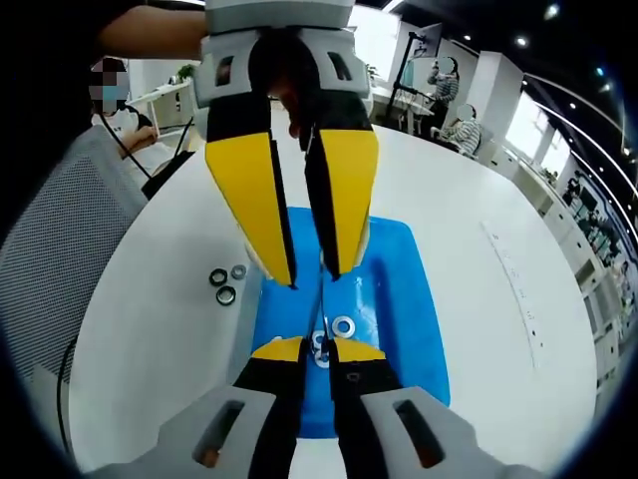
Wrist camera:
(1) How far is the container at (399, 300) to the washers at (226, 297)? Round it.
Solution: about 0.15 m
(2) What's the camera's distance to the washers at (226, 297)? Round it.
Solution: about 0.17 m
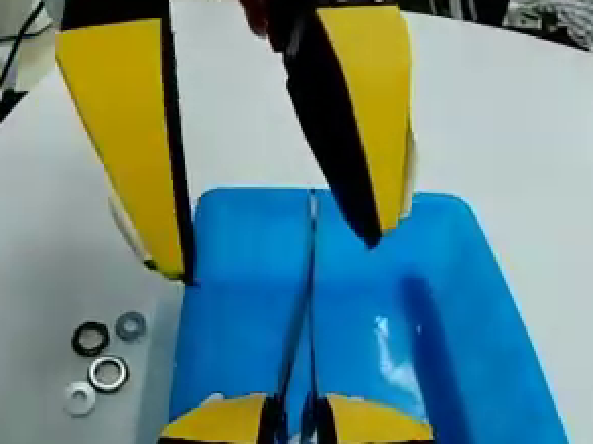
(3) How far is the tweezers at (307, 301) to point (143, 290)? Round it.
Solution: about 0.08 m
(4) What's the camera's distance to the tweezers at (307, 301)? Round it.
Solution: about 0.20 m
